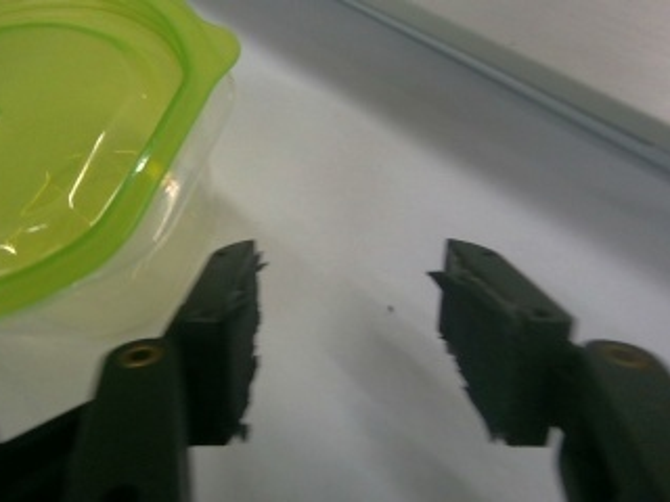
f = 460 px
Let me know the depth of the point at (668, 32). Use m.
About 0.162m
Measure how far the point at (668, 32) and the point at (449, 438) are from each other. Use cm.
About 15.6cm
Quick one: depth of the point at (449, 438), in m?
About 0.122m
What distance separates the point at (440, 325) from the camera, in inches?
About 3.9in
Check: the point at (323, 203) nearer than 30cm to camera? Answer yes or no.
Yes
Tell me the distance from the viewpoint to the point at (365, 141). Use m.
About 0.165m
